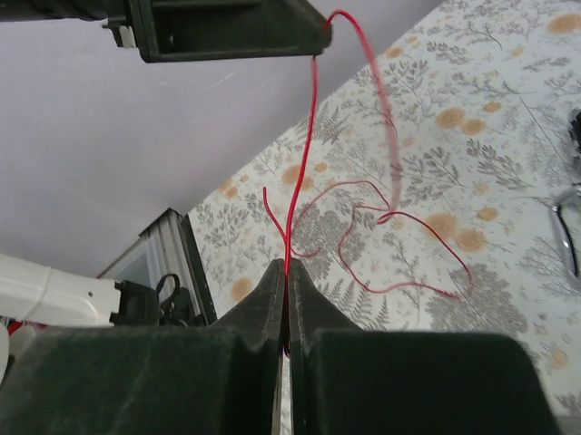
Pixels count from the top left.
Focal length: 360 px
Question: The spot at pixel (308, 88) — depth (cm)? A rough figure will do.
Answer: About 74 cm from the camera.

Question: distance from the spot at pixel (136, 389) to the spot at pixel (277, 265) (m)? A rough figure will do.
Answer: It comes to 0.10 m.

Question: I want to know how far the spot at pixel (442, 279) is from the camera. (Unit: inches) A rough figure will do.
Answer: 16 in or so.

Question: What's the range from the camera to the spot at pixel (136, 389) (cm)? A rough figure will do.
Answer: Approximately 3 cm.

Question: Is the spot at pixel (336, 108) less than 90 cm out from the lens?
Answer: Yes.

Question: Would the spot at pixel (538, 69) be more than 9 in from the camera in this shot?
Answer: Yes.

